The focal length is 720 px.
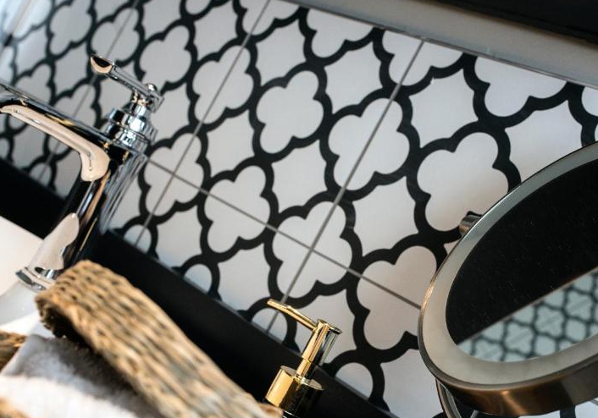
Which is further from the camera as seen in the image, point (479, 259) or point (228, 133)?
point (228, 133)

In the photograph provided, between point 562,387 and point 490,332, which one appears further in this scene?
point 490,332

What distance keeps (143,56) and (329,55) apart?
1.13 ft

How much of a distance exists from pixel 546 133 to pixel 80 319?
52cm

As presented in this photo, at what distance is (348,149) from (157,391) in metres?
0.57

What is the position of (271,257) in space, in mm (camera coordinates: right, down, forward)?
(-32, 58, 859)

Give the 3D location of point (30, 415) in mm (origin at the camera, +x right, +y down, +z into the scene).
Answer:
(-119, 92, 326)

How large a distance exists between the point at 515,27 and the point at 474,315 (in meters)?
0.37

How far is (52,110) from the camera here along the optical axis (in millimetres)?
822

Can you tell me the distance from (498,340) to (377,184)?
0.32 metres

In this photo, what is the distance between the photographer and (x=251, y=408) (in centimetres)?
31

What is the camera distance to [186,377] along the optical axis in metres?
0.32

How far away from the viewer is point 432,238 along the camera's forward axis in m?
0.74

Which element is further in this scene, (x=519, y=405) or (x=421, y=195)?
(x=421, y=195)

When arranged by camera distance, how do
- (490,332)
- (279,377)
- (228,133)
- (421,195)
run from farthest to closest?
1. (228,133)
2. (421,195)
3. (279,377)
4. (490,332)

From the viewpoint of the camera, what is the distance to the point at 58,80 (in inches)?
47.1

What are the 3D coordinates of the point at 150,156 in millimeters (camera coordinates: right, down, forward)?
(-211, -75, 1043)

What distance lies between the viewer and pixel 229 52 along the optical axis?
1019 mm

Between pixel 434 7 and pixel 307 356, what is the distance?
450mm

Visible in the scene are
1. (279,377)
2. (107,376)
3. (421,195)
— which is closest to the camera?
(107,376)

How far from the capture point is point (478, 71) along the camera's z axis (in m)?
0.78

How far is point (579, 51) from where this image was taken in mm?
723

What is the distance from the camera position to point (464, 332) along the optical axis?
54cm
